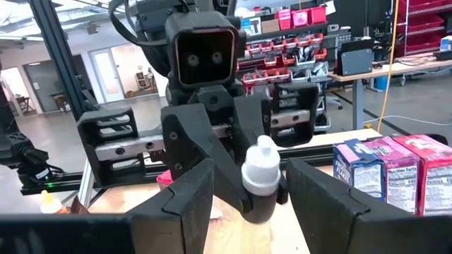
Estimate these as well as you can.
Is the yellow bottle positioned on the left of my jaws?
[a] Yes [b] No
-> [a]
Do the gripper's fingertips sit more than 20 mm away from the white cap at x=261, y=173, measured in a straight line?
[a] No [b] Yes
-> [a]
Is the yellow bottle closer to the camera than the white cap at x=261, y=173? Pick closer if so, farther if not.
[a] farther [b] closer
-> [a]
